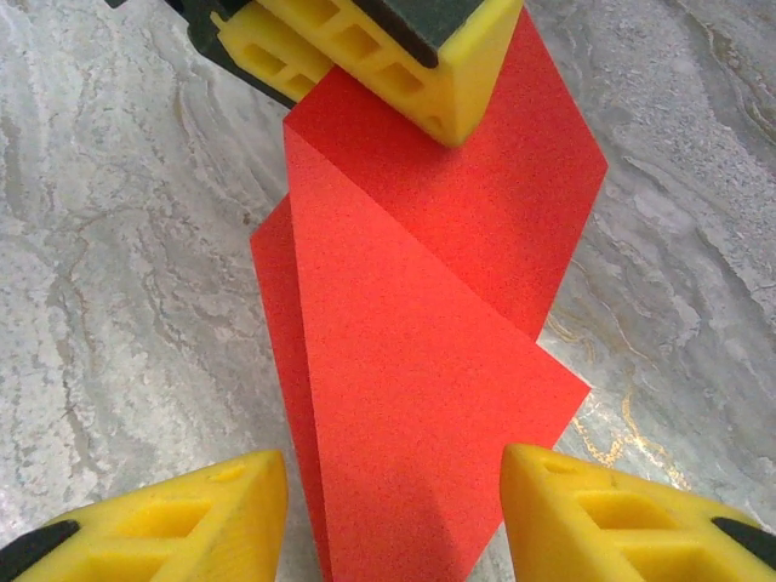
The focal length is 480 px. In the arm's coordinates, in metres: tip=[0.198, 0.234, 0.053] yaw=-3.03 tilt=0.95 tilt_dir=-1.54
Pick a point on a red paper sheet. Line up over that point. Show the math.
Red paper sheet: at (412, 364)
Where the gripper would land: (387, 480)
Gap right in the picture ~ 0.006 m
Gap up in the picture ~ 0.026 m
Picture right, in the arm's axes = (cos(yaw), sin(yaw)) = (cos(-3.03), sin(-3.03)) = (-0.994, -0.111)
Picture up, in the arm's axes = (-sin(yaw), cos(yaw)) = (0.111, -0.994)
Move = gap right * picture right + gap up * picture up = 0.006 * (-0.994, -0.111) + 0.026 * (0.111, -0.994) = (-0.003, -0.027) m
Goal = tip + move = (0.198, 0.234) + (-0.003, -0.027) = (0.195, 0.207) m
Distance to move = sqrt((-0.003)**2 + (-0.027)**2) = 0.027 m
Lined up to begin with (within 0.02 m)? 0.027 >= 0.02, so no
